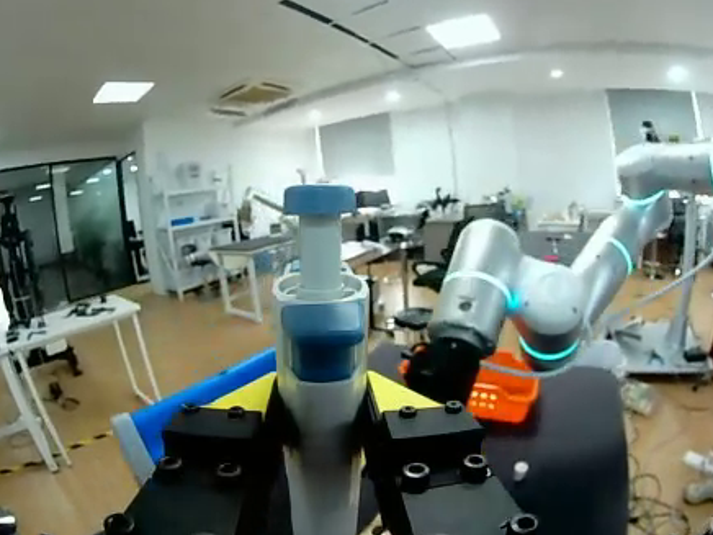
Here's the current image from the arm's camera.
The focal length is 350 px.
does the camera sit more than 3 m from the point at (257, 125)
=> Yes
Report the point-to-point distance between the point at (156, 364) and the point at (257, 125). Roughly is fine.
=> 4.4 m
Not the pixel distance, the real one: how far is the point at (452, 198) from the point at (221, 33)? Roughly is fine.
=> 3.7 m
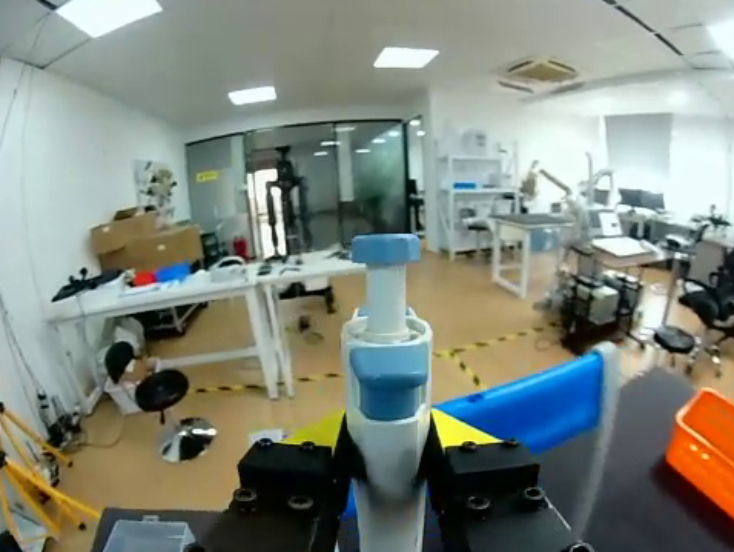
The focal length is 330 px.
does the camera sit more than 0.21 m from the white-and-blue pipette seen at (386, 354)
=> No
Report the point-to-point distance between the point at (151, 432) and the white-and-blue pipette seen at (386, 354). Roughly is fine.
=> 2.1 m
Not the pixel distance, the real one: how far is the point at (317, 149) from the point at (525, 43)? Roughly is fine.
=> 3.9 m
